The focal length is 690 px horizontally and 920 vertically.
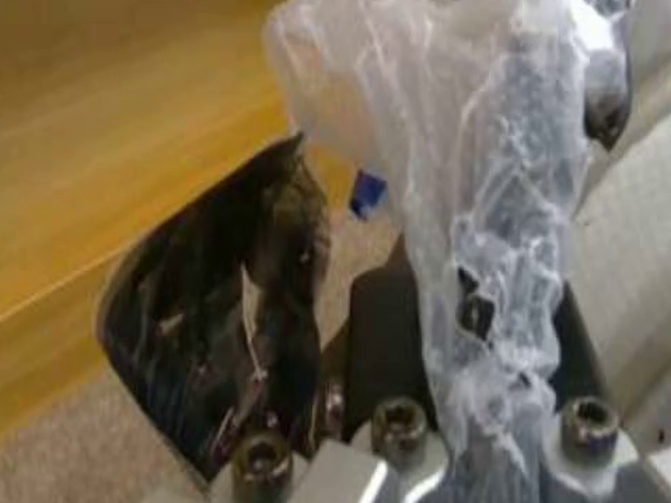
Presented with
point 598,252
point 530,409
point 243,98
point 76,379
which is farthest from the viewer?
point 243,98

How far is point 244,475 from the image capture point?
0.305 feet

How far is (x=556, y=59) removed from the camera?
0.313ft

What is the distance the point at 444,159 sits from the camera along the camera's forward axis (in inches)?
4.35

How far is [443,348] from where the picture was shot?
10.0 centimetres

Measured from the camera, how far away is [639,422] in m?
0.171

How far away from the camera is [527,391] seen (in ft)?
0.309

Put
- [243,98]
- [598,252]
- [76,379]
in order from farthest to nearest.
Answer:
1. [243,98]
2. [76,379]
3. [598,252]

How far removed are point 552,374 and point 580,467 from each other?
1.3 cm

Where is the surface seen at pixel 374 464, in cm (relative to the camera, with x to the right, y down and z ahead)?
(0.5, 2.0, 8.6)

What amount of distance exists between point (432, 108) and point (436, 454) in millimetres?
44

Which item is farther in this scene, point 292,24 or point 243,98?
point 243,98

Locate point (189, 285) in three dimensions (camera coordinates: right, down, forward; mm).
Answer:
(-31, 6, 152)

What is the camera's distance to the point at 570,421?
3.64 inches

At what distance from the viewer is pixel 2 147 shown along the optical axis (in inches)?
20.09

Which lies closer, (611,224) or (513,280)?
(513,280)

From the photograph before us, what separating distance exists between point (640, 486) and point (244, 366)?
0.291ft

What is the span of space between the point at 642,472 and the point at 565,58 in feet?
0.143

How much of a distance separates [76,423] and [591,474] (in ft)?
1.575

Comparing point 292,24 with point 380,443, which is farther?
point 292,24

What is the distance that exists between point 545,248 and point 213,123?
508mm

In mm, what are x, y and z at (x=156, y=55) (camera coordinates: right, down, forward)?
(-156, -129, 616)

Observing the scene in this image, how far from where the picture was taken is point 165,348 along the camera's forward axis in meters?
0.151
